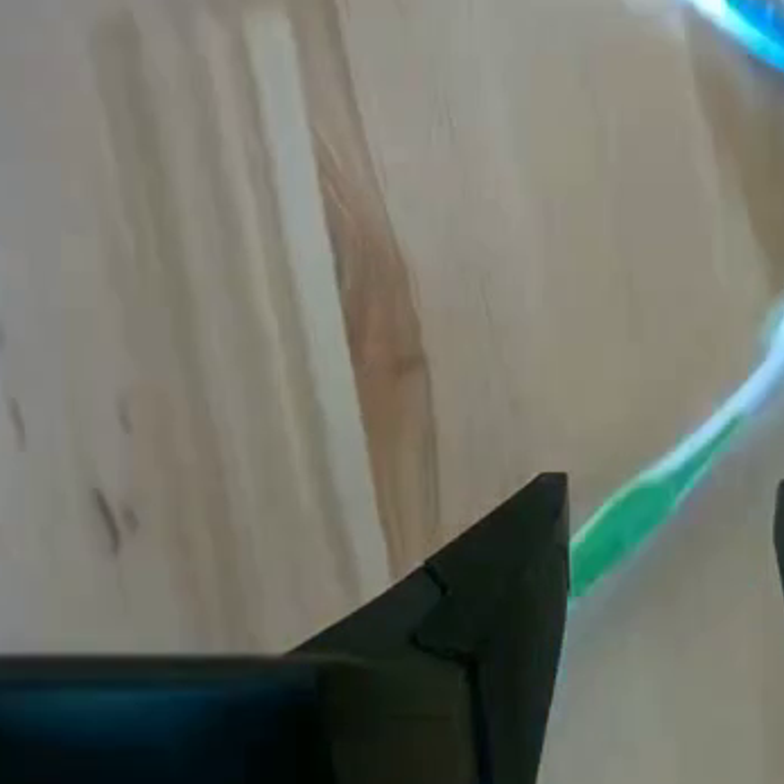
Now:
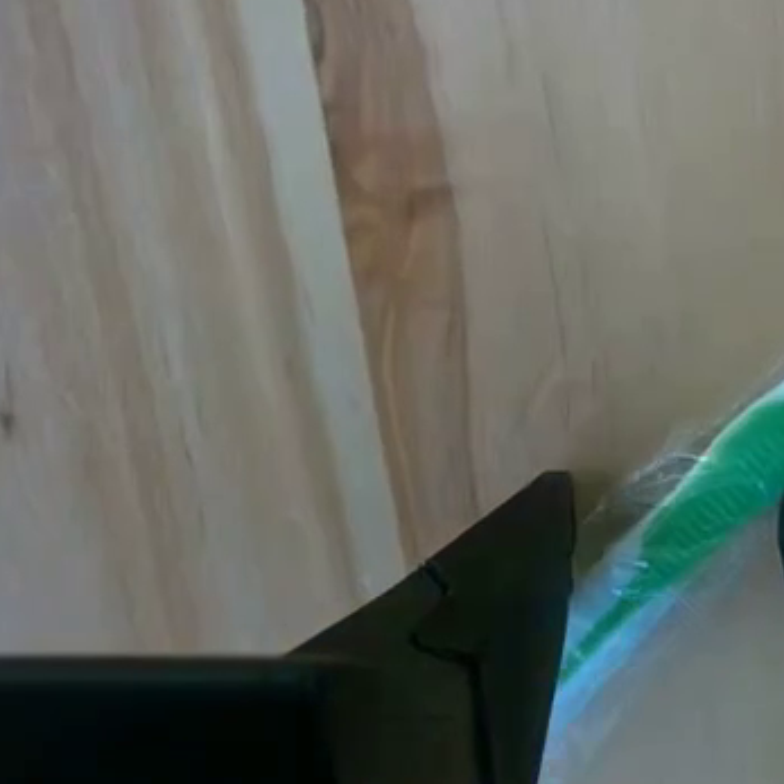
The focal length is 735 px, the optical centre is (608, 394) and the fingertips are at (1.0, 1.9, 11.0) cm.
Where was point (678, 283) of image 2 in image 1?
[572, 414]
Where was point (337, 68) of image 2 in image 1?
[352, 292]
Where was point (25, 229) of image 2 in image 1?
[151, 390]
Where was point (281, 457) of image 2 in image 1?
[312, 536]
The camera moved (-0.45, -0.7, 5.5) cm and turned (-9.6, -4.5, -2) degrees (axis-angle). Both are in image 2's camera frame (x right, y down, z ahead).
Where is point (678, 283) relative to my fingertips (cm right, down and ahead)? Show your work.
In image 1: (572, 414)
Lens distortion: small
Without the rotation = (572, 414) rotated by (9.6, 4.5, 2) degrees = (631, 290)
Disparity in x = 631 - 678 = -47 px
Pixels from centre = 631 - 608 = 23 px
Depth = (focal length · move right - pixels from centre · move ahead) / disparity = (735 · (-0.45) - 23 · 5.5) / (-47) = (-330.75 - 126.5) / (-47) = -457.25 / (-47) = 9.7 cm
Right of the camera = (x - centre x) · depth / focal length = (678 - 608) · 9.7 / 735 = 0.9 cm
Down from the camera = (y - centre y) · depth / focal length = (283 - 394) · 9.7 / 735 = -1.5 cm
From the fingertips = (right, down, depth) - fingertips = (0.9, -1.5, 9.7) - (1.0, 1.9, 11.0) = (-0.1, -3.4, -1.3) cm
Between the fingers? no
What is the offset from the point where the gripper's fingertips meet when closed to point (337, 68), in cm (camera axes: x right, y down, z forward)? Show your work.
In image 1: (352, 292)
Lens distortion: small
Without the rotation = (352, 292) rotated by (9.6, 4.5, 2) degrees = (413, 158)
Disparity in y = 158 - 68 = 90 px
Pixels from centre = 158 - 394 = -236 px
Depth = (focal length · move down - pixels from centre · move ahead) / disparity = (735 · (-0.7) - (-236) · 5.5) / 90 = (-514.5 - (-1298)) / 90 = 783.5 / 90 = 8.7 cm
Right of the camera = (x - centre x) · depth / focal length = (337 - 608) · 8.7 / 735 = -3.2 cm
Down from the camera = (y - centre y) · depth / focal length = (68 - 394) · 8.7 / 735 = -3.9 cm
From the fingertips = (right, down, depth) - fingertips = (-3.2, -3.9, 8.7) - (1.0, 1.9, 11.0) = (-4.2, -5.8, -2.3) cm
Between the fingers? no
